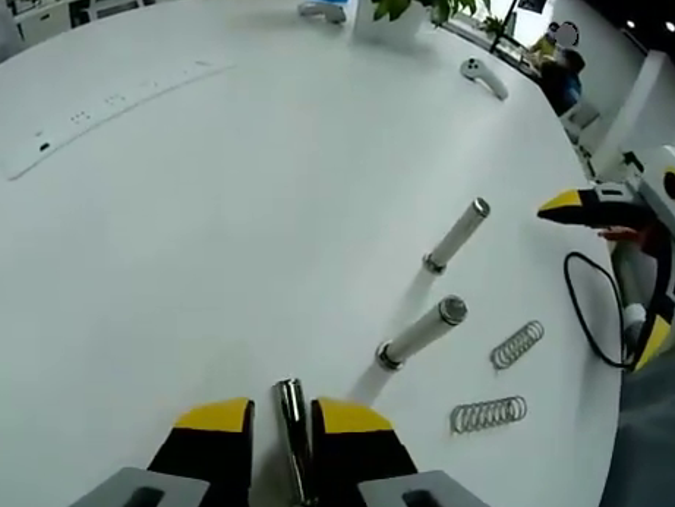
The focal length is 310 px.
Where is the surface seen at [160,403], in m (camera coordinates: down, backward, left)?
(0.067, -0.109, 0.076)

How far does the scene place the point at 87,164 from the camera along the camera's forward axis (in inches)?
6.77

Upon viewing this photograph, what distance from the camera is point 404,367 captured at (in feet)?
0.51

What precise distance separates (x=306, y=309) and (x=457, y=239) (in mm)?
97

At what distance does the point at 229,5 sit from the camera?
596 mm

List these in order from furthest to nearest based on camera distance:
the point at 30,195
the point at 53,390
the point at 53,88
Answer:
the point at 53,88 → the point at 30,195 → the point at 53,390

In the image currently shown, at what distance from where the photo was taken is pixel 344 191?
22.0 cm

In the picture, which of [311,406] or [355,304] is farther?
[355,304]

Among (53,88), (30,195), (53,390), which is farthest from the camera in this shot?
(53,88)

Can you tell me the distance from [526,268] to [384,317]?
0.16 m

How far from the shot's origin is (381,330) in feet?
0.54

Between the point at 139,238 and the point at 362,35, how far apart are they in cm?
64.0

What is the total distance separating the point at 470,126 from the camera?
38.1cm

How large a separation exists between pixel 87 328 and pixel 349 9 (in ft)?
3.85

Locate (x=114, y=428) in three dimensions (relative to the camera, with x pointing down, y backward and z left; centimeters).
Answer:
(7.9, -9.4, 9.5)

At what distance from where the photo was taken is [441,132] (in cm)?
33.3

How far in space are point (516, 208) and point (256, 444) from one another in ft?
1.02

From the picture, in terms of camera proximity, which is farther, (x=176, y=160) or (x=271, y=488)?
(x=176, y=160)

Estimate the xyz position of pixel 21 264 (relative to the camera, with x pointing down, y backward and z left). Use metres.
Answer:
(0.006, -0.114, 0.191)

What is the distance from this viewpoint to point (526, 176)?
34.6cm

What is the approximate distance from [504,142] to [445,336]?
0.36 metres

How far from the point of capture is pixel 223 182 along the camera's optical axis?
19.5 cm

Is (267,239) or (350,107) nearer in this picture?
(267,239)
